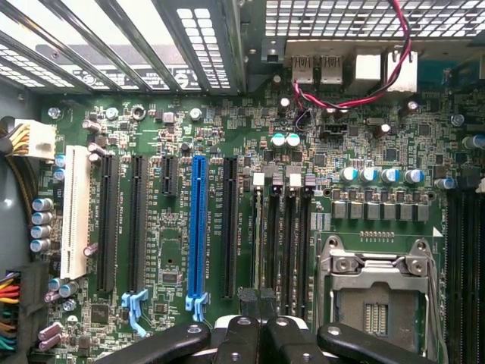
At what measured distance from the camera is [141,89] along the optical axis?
0.197 m

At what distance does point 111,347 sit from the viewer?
201mm

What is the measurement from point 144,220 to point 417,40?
0.639 feet

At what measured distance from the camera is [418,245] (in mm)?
193

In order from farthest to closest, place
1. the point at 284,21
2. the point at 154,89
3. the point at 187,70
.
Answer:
the point at 154,89, the point at 187,70, the point at 284,21

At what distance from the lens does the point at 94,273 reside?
0.204m

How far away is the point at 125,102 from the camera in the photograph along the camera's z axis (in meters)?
0.206

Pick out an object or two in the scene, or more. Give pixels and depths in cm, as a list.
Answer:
- open processor socket [371, 296]: 19.0 cm

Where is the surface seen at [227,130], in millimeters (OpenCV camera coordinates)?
(-10, -37, 202)

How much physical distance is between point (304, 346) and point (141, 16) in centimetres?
13.0

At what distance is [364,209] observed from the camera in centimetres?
19.1

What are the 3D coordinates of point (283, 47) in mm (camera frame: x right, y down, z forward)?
(24, -79, 171)

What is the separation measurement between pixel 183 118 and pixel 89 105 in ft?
0.223

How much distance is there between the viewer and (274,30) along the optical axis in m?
0.157

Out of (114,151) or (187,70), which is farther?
(114,151)

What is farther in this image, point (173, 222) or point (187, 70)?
point (173, 222)

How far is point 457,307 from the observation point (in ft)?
0.616

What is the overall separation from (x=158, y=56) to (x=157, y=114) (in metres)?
0.056
